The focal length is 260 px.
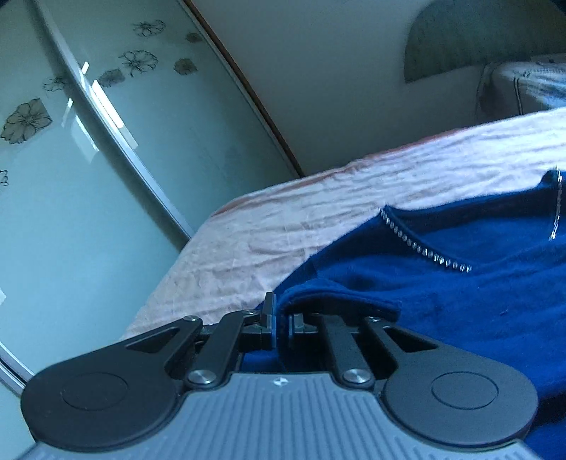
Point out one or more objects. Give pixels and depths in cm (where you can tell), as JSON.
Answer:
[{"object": "glass door", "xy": [88, 149]}, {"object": "bed", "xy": [283, 226], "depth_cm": 41.5}]

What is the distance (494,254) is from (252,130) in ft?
4.18

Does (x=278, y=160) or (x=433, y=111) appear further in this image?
(x=278, y=160)

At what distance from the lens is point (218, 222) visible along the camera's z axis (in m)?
0.59

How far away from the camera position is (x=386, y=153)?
1.396 feet

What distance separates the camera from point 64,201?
0.57m

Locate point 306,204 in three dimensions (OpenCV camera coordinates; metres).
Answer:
(0.041, -0.055, 0.436)

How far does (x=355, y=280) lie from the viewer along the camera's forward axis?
23.5 centimetres

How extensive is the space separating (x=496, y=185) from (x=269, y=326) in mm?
293

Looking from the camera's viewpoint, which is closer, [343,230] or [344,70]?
[343,230]

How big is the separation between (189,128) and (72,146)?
0.48 metres

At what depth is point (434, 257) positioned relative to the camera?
206 millimetres

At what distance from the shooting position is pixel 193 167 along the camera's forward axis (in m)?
0.95

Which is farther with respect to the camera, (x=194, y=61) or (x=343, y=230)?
(x=194, y=61)

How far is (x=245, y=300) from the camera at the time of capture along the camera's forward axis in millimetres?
317

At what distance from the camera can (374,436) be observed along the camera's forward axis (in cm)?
3.7

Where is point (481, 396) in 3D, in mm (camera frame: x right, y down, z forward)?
(47, 37, 39)

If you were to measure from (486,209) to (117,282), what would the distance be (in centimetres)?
85.5
